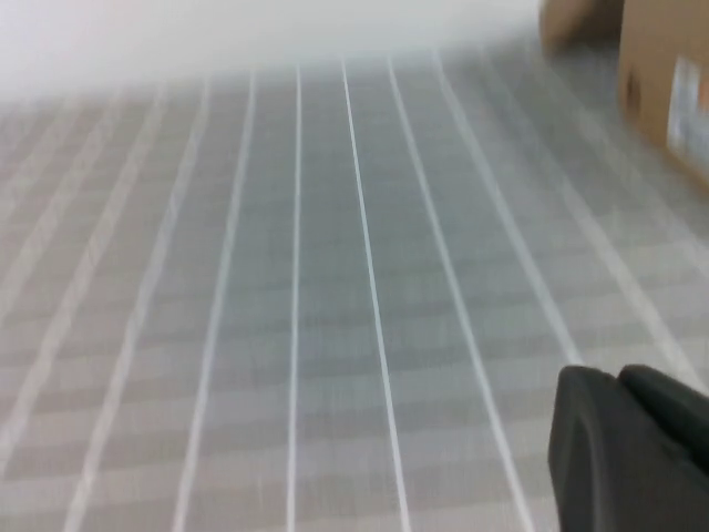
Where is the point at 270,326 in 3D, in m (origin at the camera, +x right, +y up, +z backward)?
(-0.044, -0.028, -0.369)

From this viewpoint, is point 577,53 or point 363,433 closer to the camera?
point 363,433

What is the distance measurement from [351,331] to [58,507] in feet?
0.52

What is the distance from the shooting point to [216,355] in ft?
1.16

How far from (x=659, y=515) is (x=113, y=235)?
1.464 feet

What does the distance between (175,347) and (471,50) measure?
47.2cm

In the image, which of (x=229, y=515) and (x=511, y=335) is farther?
(x=511, y=335)

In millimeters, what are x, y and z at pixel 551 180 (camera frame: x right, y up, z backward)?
(139, 66, -464)

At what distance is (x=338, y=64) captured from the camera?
690 millimetres

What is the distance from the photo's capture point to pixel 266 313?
379mm

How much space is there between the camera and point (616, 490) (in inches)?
2.77

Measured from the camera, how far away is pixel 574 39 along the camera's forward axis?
0.65 meters

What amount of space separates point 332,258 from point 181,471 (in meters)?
0.17

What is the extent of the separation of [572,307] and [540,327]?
0.96 inches

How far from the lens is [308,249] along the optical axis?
0.43m

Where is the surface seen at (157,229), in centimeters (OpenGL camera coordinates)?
(-13.3, 3.1, -46.4)

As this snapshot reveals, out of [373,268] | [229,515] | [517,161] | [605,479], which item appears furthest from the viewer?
[517,161]

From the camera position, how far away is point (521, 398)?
310 millimetres

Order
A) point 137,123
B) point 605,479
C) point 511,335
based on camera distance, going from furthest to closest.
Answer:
point 137,123 → point 511,335 → point 605,479

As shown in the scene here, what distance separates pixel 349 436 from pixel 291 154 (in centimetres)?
29.4

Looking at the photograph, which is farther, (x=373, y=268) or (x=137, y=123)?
(x=137, y=123)

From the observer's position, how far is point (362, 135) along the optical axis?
1.814 feet

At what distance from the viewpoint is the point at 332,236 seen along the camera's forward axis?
0.43 meters
